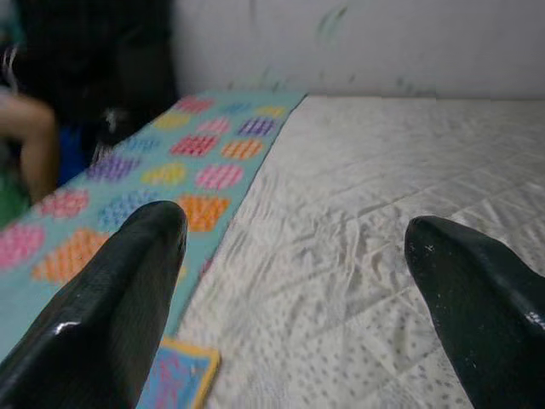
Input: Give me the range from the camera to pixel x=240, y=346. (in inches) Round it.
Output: 18 inches
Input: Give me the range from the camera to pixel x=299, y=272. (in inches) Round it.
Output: 23 inches
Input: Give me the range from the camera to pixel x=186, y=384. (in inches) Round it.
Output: 16 inches
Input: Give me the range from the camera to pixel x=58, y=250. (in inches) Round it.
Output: 26 inches
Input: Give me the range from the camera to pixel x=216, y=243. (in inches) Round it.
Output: 26 inches
